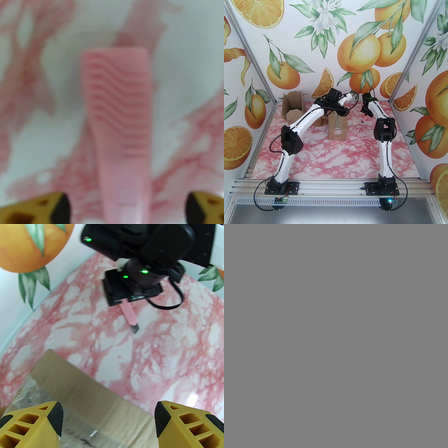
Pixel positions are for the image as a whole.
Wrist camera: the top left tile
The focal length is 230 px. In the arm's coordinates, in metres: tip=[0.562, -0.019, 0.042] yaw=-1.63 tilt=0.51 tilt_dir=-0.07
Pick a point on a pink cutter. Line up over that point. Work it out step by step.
Pink cutter: pixel (116, 140)
Going straight down, the gripper lands at: (131, 178)
Gap right in the picture ≈ -0.008 m
Gap up in the picture ≈ 0.024 m
Picture right, in the arm's axes = (cos(yaw), sin(yaw)) = (cos(-1.63), sin(-1.63)) = (-0.059, -0.998)
Picture up, in the arm's axes = (-sin(yaw), cos(yaw)) = (0.998, -0.059)
Move = gap right × picture right + gap up × picture up = -0.008 × (-0.059, -0.998) + 0.024 × (0.998, -0.059) = (0.024, 0.007) m
Goal = tip + move = (0.562, -0.019) + (0.024, 0.007) = (0.586, -0.012) m
Distance to move = √(0.024² + 0.007²) = 0.025 m
Lined up to begin with (within 0.02 m)? 0.025 ≥ 0.02, so no
